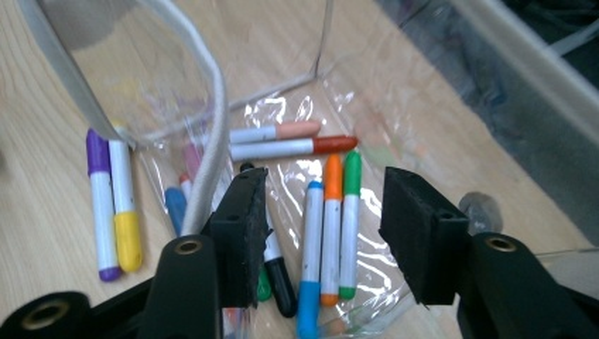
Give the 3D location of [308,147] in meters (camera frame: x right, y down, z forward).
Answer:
(0.010, -0.022, 0.292)

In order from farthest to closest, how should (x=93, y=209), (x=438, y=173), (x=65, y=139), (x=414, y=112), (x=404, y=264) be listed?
(x=414, y=112), (x=438, y=173), (x=65, y=139), (x=93, y=209), (x=404, y=264)

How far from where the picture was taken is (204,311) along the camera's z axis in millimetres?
51

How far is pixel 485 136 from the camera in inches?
13.63

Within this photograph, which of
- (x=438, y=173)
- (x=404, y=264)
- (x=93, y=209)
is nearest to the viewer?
(x=404, y=264)

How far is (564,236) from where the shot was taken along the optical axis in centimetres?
31.3

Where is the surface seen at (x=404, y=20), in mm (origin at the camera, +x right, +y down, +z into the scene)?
(138, -194, 394)

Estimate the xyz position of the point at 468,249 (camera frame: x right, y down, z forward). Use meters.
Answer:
(0.039, 0.018, 0.071)

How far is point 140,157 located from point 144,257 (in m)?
0.090

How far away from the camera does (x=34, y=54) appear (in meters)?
0.303

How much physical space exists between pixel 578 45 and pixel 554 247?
65.13 inches

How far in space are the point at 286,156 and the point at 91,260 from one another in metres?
0.184

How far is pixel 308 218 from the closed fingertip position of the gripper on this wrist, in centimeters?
16.2

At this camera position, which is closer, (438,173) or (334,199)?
(334,199)

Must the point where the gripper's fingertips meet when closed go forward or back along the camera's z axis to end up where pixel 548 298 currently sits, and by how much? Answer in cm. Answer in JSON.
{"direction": "back", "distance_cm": 5.9}

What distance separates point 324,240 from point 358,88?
0.585 feet

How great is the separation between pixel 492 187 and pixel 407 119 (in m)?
0.114

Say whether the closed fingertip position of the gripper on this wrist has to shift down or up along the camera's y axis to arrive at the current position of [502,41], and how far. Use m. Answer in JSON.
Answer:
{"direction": "up", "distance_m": 0.054}

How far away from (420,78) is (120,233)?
0.349 metres

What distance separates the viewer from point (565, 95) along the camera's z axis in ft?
0.321

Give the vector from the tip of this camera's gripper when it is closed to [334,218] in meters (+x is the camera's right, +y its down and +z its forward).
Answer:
(0.022, 0.034, 0.157)

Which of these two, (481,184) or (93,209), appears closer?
(93,209)

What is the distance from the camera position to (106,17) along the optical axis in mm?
147

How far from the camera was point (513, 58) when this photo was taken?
0.347 feet

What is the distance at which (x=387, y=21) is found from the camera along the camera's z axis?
0.390 metres

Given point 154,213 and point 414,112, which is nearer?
point 154,213

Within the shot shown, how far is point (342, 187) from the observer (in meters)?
0.285
